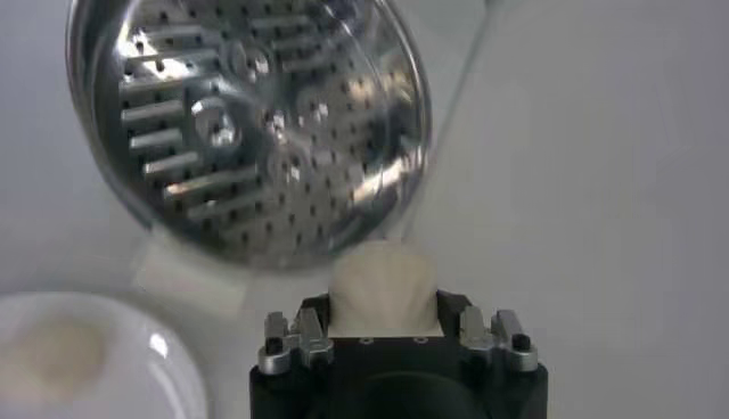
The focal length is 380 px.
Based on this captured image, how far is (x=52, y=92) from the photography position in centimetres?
40.2

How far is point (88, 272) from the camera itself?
0.405 meters

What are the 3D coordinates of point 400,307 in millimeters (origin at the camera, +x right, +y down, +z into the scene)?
(18, 51, 210)

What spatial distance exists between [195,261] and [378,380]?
7.66 inches

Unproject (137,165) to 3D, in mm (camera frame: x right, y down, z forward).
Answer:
(-191, -42, 309)

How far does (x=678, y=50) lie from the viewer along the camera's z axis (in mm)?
413

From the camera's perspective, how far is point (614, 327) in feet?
1.068

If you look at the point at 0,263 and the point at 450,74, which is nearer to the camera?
the point at 0,263

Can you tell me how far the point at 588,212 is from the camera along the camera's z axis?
1.311ft

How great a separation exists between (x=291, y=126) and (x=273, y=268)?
15.9 centimetres

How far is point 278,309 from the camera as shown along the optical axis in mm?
509

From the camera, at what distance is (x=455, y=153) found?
639mm

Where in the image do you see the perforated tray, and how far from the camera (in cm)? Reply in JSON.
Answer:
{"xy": [245, 125], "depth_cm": 35.8}

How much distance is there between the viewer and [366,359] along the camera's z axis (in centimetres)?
15.4

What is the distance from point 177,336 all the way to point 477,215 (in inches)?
16.37

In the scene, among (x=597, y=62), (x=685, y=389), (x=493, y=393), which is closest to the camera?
(x=493, y=393)

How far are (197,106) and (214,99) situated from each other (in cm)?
1.7

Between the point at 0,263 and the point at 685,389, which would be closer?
the point at 685,389
